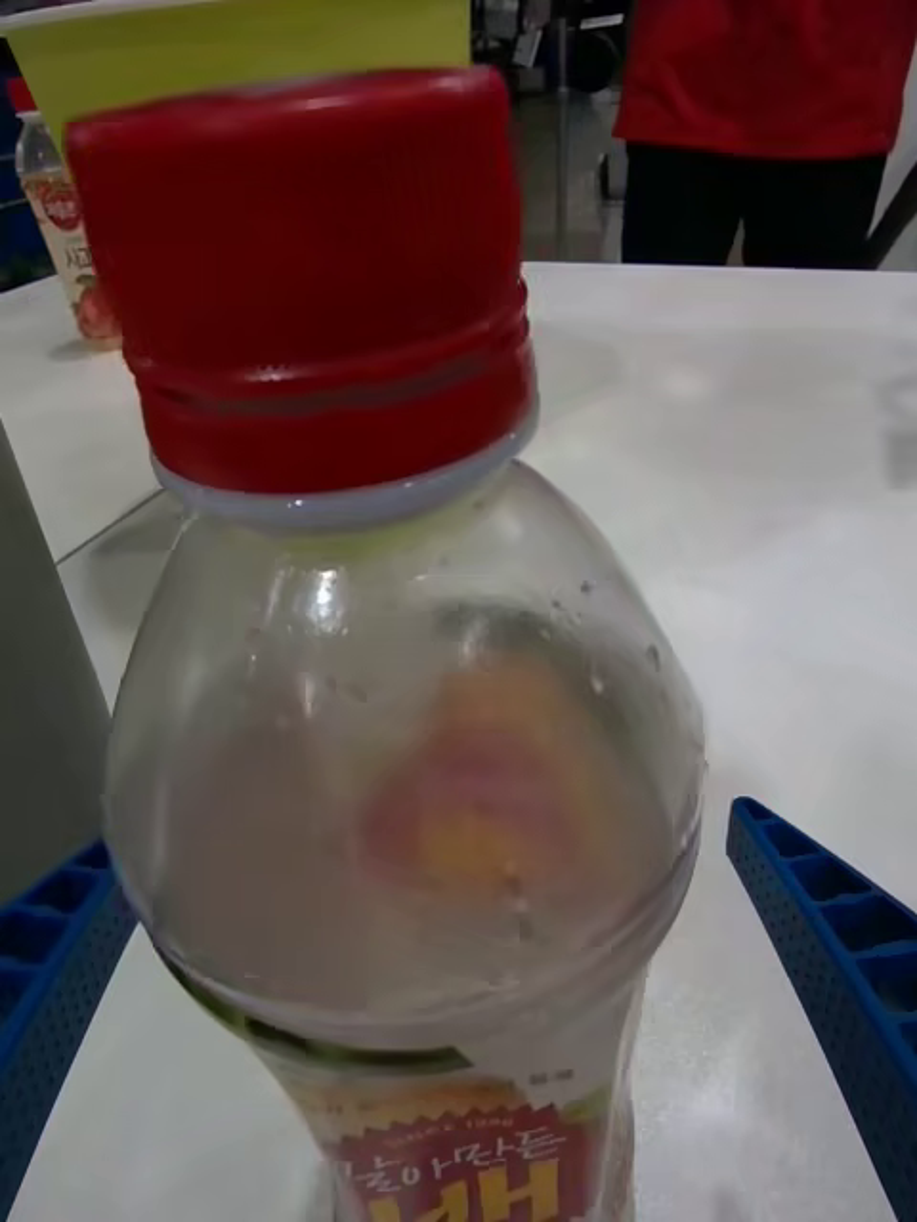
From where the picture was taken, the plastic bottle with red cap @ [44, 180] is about 63.9 cm away.
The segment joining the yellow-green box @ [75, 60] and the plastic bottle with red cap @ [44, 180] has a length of 46.5 cm.
